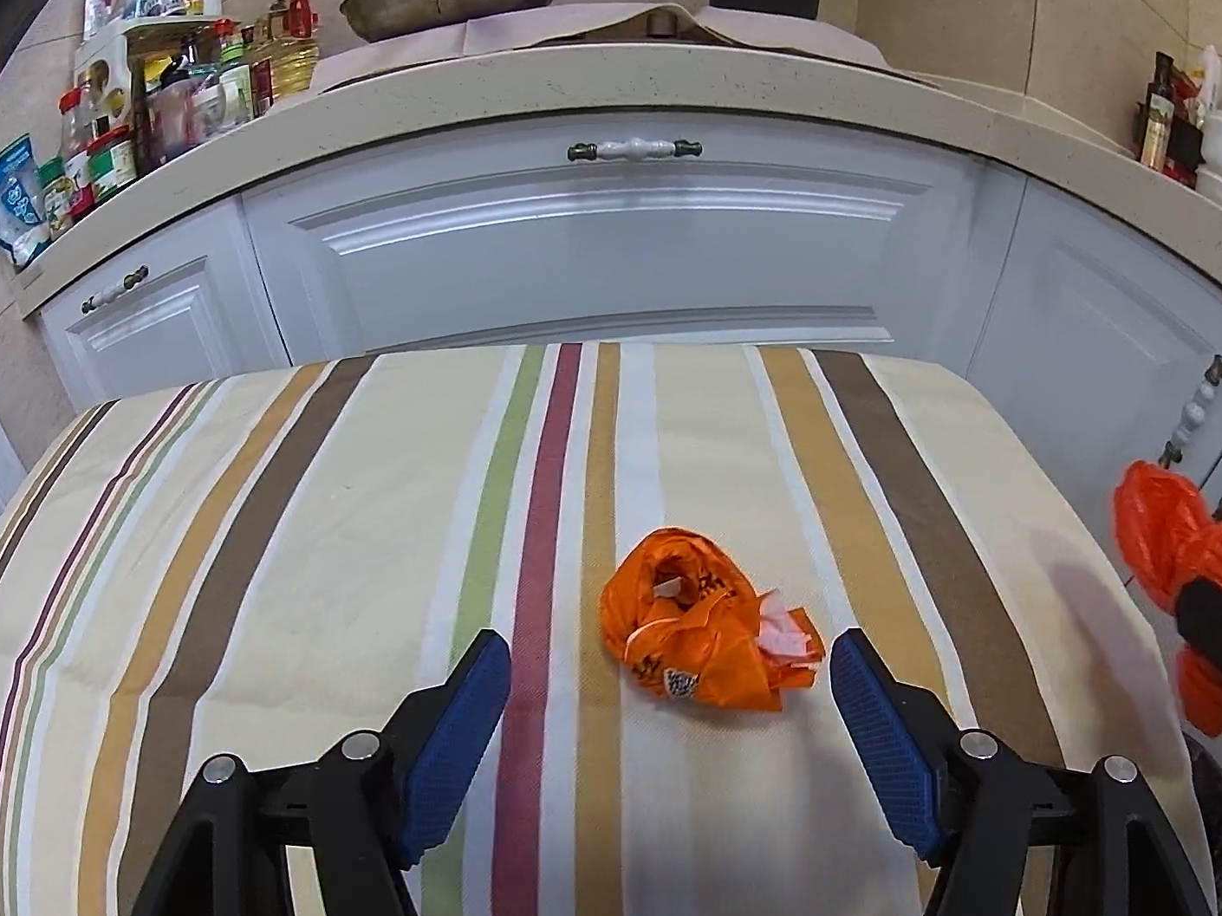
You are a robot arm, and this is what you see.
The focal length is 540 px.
**Which object, the striped cloth at (244,562) or the orange plastic bag at (682,617), has more distance to the camera?**
striped cloth

**I need the width of the orange plastic bag at (682,617). Answer in centimeters. Just the number.**
5.1

**Please give distance of the orange plastic bag at (682,617) from the striped cloth at (244,562). Answer in centimeters. Just the number.**
18.2

